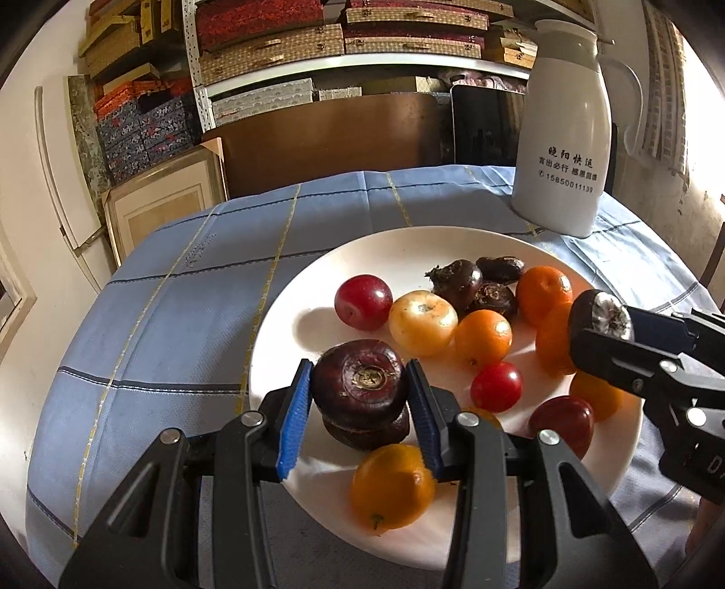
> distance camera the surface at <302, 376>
~10.5 cm
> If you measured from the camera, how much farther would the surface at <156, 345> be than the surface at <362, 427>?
~11.2 cm
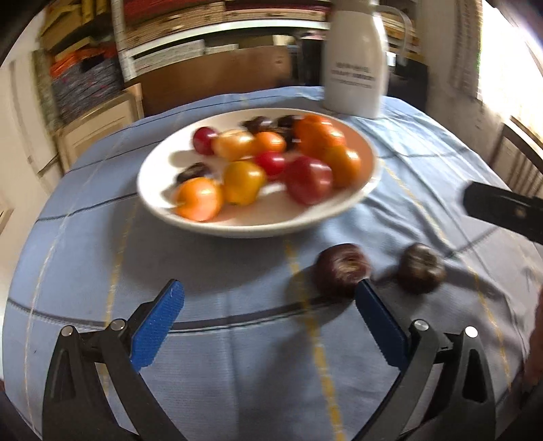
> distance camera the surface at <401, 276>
~12.1 cm
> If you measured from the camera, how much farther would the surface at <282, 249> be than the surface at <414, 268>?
~4.3 cm
